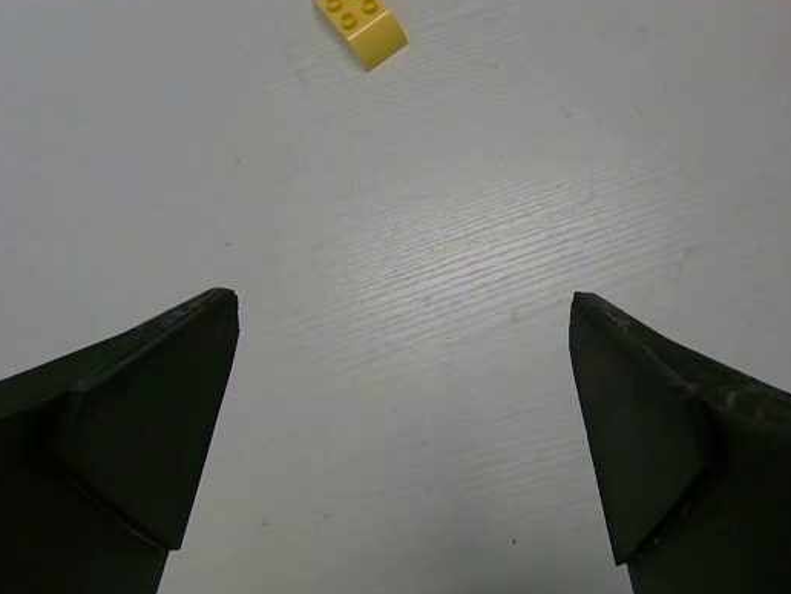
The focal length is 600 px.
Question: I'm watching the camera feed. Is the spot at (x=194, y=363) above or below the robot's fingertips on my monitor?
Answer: below

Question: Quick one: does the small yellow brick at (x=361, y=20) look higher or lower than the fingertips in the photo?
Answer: higher

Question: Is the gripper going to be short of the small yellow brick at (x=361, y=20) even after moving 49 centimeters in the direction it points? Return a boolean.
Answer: false

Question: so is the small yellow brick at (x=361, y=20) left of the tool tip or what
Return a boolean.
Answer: true

